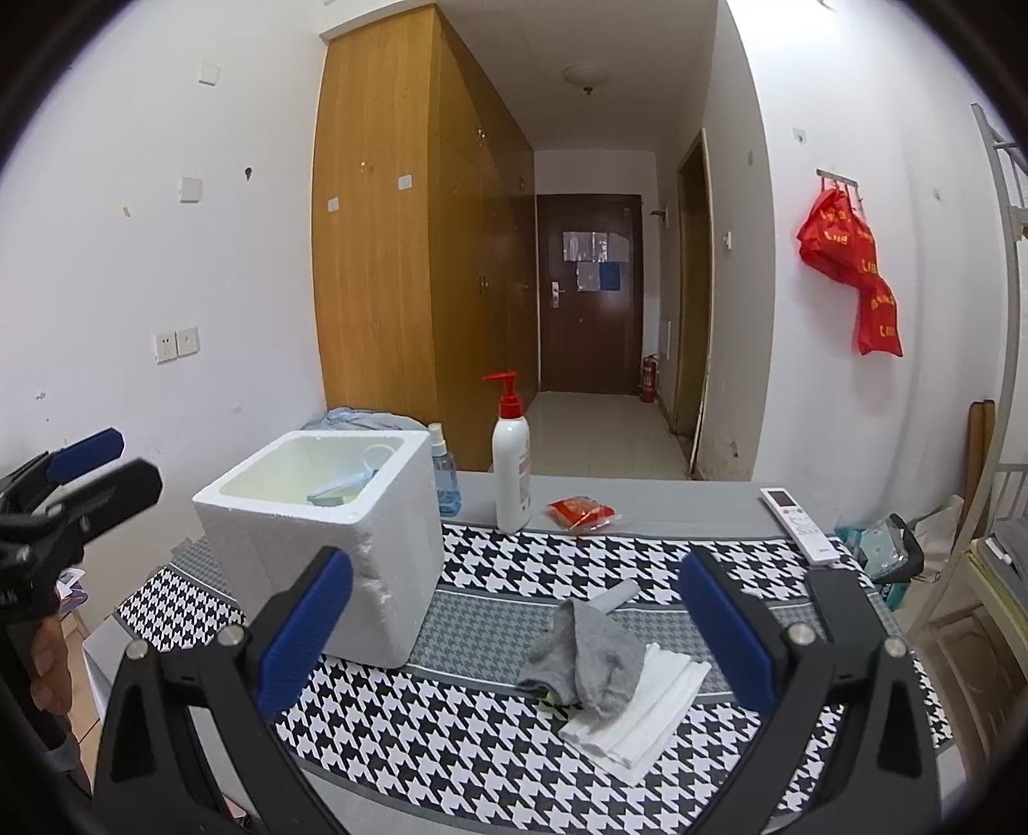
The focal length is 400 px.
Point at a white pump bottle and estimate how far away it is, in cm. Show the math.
Position in the image: (512, 475)
Edges: (504, 372), (517, 531)
Apparent span = sqrt((517 - 504)^2 + (531 - 372)^2) = 160 px
Actual span ≈ 20.0 cm
Distance from the camera = focal length * actual span / apparent span = 400 * 20.0 / 160 = 50.0 cm
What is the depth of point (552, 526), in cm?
50.6
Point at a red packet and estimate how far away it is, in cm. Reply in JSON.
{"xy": [581, 512], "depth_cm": 49.5}
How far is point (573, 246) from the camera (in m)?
3.510
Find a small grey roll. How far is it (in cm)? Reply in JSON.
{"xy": [613, 597], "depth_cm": 36.2}
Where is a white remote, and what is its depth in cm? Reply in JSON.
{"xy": [800, 524], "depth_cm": 42.2}
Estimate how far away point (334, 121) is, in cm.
120.7
